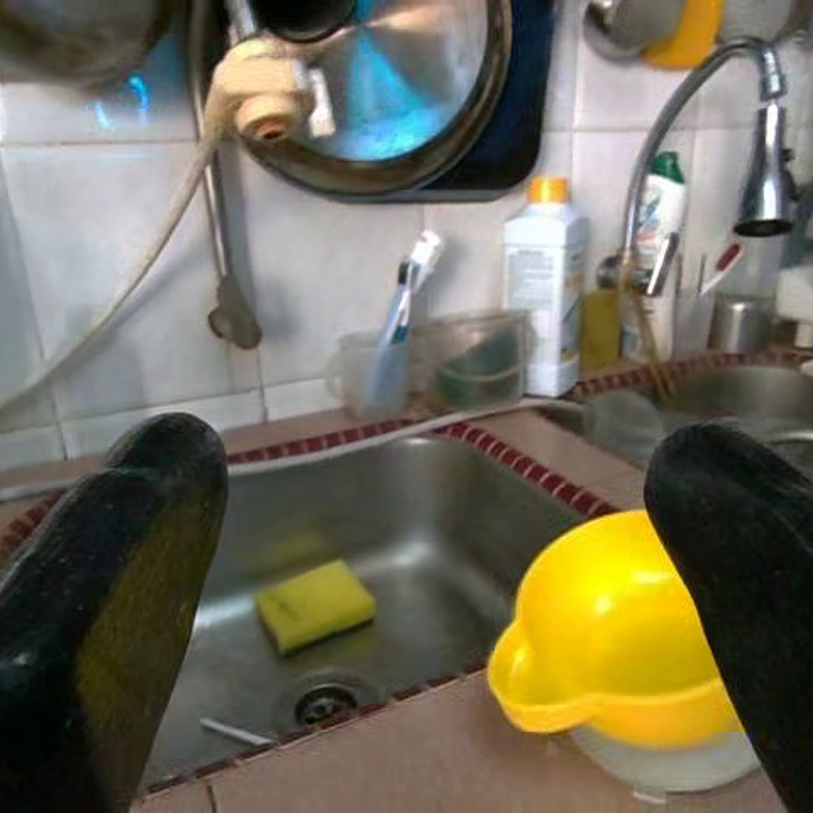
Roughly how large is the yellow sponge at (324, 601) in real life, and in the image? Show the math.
Actual size ≈ 9.4 cm
Edges: (267, 625), (362, 586)
Size in the image = sqrt((362 - 267)^2 + (625 - 586)^2) = 103 px
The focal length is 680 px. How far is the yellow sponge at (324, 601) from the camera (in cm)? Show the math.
Depth = focal length * actual size / size in the image = 680 * 9.4 / 103 = 62.1 cm
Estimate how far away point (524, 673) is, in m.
0.294
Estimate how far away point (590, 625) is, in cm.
31.8
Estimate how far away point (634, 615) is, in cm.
32.3
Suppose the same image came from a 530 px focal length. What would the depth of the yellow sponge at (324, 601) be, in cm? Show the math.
Depth = focal length * actual size / size in the image = 530 * 9.4 / 103 = 48.4 cm
